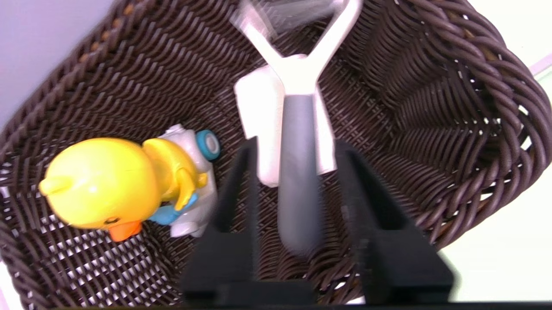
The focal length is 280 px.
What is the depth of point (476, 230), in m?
0.192
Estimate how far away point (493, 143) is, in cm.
11.5
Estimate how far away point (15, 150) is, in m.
0.192
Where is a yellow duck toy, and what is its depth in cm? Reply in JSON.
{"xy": [106, 185], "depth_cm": 13.9}
